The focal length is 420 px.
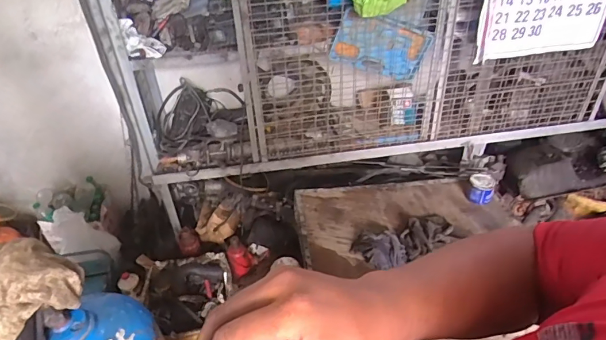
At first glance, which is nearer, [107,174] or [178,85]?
[178,85]

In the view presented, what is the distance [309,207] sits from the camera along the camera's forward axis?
1.728m

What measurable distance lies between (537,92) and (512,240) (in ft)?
6.009

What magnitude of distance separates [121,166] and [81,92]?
1.371 feet

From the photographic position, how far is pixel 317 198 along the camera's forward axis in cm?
177.4

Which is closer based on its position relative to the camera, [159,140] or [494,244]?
[494,244]

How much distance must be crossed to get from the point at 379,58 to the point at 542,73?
0.817 metres

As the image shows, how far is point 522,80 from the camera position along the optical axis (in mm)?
1943

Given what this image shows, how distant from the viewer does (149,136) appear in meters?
1.715

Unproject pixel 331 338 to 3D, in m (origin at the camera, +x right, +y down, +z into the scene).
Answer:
(0.018, 0.108, 0.267)

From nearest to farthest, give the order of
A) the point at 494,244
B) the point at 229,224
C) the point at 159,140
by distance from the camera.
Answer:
the point at 494,244
the point at 159,140
the point at 229,224

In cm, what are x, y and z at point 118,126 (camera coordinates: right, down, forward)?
(-88.6, -20.9, 200.8)

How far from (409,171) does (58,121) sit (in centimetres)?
167.9

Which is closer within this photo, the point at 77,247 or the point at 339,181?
the point at 77,247

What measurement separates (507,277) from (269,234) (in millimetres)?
1664

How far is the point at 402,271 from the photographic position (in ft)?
1.205

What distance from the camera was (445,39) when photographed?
1758 mm

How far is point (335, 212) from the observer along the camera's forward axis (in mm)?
1716

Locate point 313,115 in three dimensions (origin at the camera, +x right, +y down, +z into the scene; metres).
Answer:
(0.046, -0.240, 1.826)

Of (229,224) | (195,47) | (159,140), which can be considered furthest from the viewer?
(229,224)

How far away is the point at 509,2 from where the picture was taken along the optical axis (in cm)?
171.4

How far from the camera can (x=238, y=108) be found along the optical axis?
206.1 centimetres

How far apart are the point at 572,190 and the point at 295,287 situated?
79.84 inches
